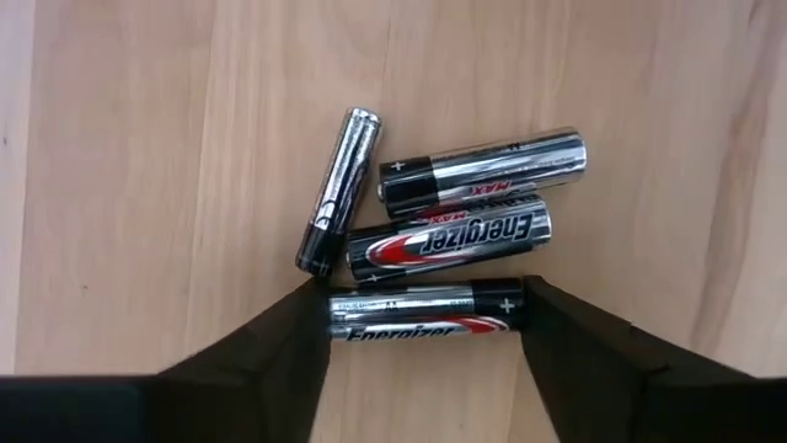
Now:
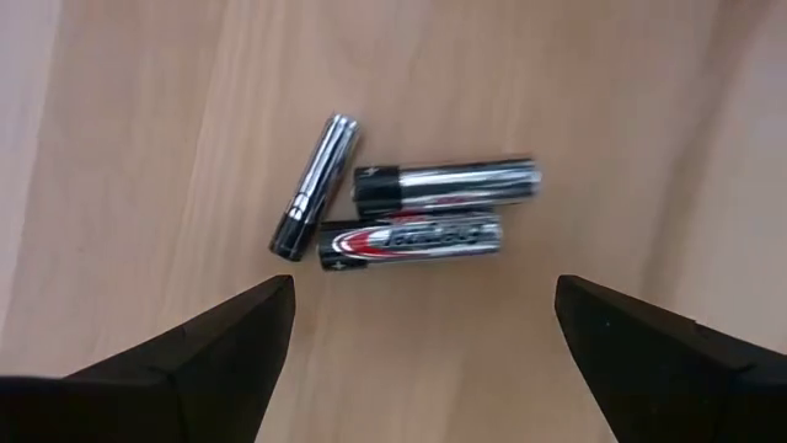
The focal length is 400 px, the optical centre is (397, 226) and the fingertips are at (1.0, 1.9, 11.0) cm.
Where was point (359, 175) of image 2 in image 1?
[387, 171]
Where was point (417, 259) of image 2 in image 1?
[461, 261]
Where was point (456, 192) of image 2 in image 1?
[496, 178]
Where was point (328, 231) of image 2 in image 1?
[359, 240]
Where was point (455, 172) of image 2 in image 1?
[492, 157]
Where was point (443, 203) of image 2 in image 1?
[482, 192]
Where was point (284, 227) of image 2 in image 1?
[310, 240]
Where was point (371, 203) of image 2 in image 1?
[402, 202]
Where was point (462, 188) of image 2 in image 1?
[502, 174]
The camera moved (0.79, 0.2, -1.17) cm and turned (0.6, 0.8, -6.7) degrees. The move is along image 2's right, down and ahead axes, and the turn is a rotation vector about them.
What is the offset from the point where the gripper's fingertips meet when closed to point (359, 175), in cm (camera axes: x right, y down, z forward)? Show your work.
Same point in image 1: (387, 171)
Lens distortion: small
Without the rotation = (387, 171) rotated by (-0.6, -0.8, 6.7) degrees = (388, 174)
Shift in x = 388 - 359 = 29 px
Pixels from centre = 388 - 397 = -9 px
Depth = (focal length × move right - pixels from centre × move ahead) / shift = (400 × 0.79 - (-9) × (-1.17)) / 29 = (316 - 10.53) / 29 = 305.47 / 29 = 10.5 cm
Right of the camera = (x - centre x) × depth / focal length = (359 - 397) × 10.5 / 400 = -1.0 cm
Down from the camera = (y - centre y) × depth / focal length = (175 - 226) × 10.5 / 400 = -1.3 cm
Offset = (right, down, depth) - fingertips = (-1.0, -1.3, 10.5) - (1.0, 1.9, 11.0) = (-2.0, -3.2, -0.5) cm
Would the fingertips close on that exact spot? no
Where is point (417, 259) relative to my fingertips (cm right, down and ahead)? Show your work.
Same point in image 1: (461, 261)
Lens distortion: small
Without the rotation = (461, 261) rotated by (-0.6, -0.8, 6.7) degrees = (451, 272)
Shift in x = 451 - 417 = 34 px
Pixels from centre = 451 - 397 = 54 px
Depth = (focal length × move right - pixels from centre × move ahead) / shift = (400 × 0.79 - 54 × (-1.17)) / 34 = (316 - (-63.18)) / 34 = 379.18 / 34 = 11.2 cm
Right of the camera = (x - centre x) × depth / focal length = (417 - 397) × 11.2 / 400 = 0.6 cm
Down from the camera = (y - centre y) × depth / focal length = (259 - 226) × 11.2 / 400 = 0.9 cm
Offset = (right, down, depth) - fingertips = (0.6, 0.9, 11.2) - (1.0, 1.9, 11.0) = (-0.4, -1.0, 0.2) cm
Would the fingertips close on that exact spot? yes
